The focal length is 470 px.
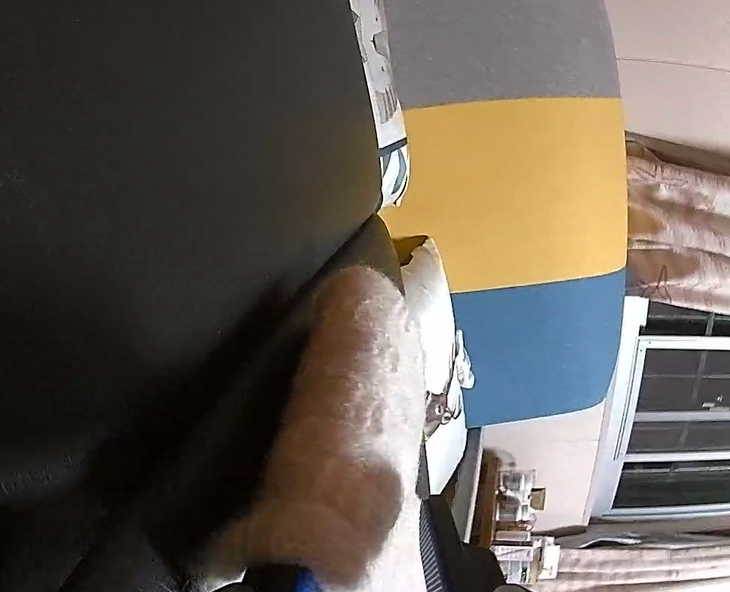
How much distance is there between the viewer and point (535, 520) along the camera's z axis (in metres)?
1.413

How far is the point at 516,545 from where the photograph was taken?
1251 millimetres

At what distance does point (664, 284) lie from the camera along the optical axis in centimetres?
95.3

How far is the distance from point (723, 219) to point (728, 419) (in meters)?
0.882

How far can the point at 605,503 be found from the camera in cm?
156.0

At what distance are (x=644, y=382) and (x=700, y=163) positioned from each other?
2.495ft

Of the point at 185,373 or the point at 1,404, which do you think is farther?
the point at 185,373

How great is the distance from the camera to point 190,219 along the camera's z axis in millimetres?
135

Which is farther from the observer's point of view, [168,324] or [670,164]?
[670,164]

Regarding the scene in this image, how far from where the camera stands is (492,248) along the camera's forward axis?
899mm

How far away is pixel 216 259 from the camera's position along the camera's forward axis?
14.7 centimetres

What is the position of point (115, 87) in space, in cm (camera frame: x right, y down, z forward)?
(-6.2, -5.6, 9.8)

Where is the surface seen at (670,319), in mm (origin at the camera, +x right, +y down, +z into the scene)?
(971, 34, 1261)

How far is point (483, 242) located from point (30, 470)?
0.887 m

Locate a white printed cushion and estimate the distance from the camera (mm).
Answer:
(378, 61), 614 mm

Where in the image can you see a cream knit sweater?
(356, 430)

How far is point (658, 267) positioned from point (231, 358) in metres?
1.102

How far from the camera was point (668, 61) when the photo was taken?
0.845m

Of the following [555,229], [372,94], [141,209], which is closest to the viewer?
[141,209]
